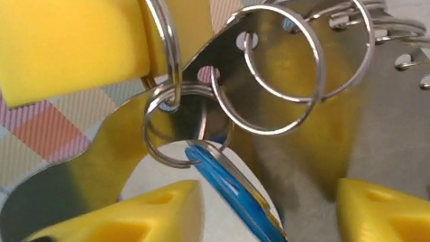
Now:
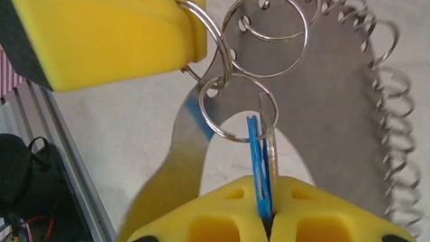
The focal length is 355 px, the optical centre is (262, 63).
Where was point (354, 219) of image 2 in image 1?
on the gripper
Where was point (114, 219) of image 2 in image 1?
out of view
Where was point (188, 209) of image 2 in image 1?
on the gripper
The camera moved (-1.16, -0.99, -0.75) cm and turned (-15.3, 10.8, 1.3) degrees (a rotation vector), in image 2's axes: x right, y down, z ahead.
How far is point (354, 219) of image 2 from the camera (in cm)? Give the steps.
Same point in image 1: it moves with the camera, so can't triangulate
Depth ≈ 6.9 cm
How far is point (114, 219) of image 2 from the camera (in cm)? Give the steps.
Same point in image 1: out of view, so can't triangulate
Depth ≈ 46.4 cm
